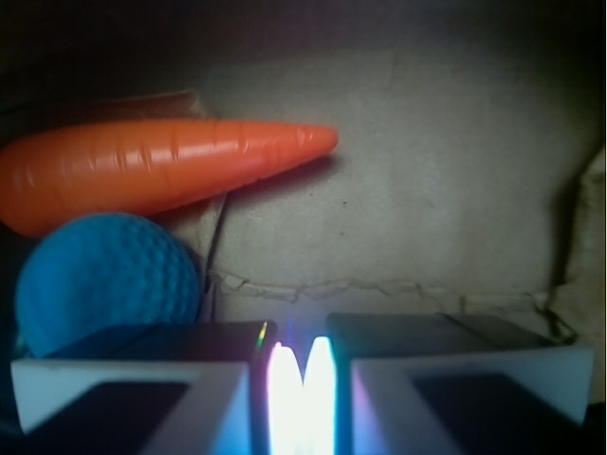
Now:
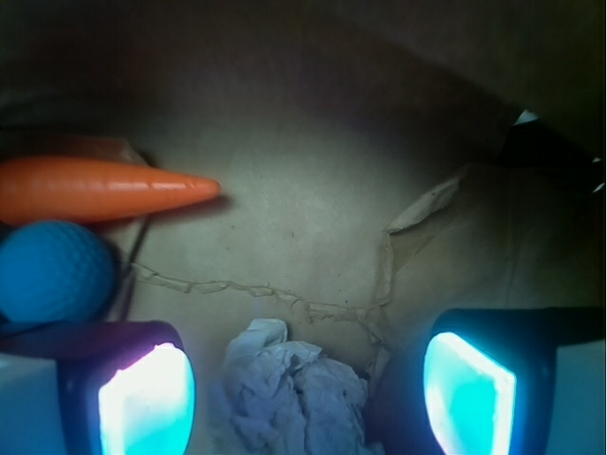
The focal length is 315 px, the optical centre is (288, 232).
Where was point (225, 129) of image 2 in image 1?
[317, 71]
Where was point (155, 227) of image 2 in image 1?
[233, 215]
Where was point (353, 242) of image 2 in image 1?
[514, 205]
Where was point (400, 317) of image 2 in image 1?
[589, 297]
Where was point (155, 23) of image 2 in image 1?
out of view
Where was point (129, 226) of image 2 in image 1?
[203, 215]
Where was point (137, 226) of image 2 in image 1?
[213, 214]
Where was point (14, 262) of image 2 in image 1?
[50, 286]
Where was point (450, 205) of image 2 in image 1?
out of view
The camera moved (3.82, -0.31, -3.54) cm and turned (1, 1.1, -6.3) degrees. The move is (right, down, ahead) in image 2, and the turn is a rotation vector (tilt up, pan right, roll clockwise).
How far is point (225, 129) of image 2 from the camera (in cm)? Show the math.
Same point in image 1: (317, 71)
Lens distortion: small
Corrected for the turn = (317, 71) rotated by (-1, -1.1, 6.3) degrees = (328, 82)
Disparity in x = 328 − 225 = 103 px
Pixels from centre = 328 − 288 = 40 px
Depth = (focal length × move right − pixels from centre × move ahead) / disparity = (315 × 3.82 − 40 × (-3.54)) / 103 = (1203.3 − (-141.6)) / 103 = 1344.9 / 103 = 13.1 cm
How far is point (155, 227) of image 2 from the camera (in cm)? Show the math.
Same point in image 1: (233, 215)
Lens distortion: small
Corrected for the turn = (233, 215) rotated by (-1, -1.1, 6.3) degrees = (229, 214)
Disparity in x = 229 − 155 = 74 px
Pixels from centre = 229 − 288 = -59 px
Depth = (focal length × move right − pixels from centre × move ahead) / disparity = (315 × 3.82 − (-59) × (-3.54)) / 74 = (1203.3 − 208.86) / 74 = 994.44 / 74 = 13.4 cm
